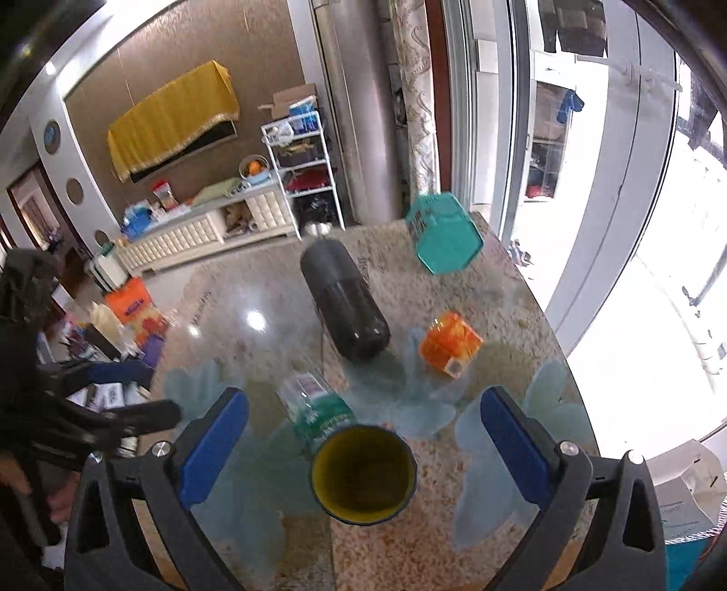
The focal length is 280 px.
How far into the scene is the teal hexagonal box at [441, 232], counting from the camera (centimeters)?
37.2 cm
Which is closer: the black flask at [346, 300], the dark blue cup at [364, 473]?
The dark blue cup
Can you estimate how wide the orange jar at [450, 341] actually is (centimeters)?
5.8 cm
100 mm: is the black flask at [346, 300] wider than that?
Nope
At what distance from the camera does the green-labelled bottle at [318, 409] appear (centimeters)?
25.4 cm
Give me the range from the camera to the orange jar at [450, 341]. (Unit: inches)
11.2 in
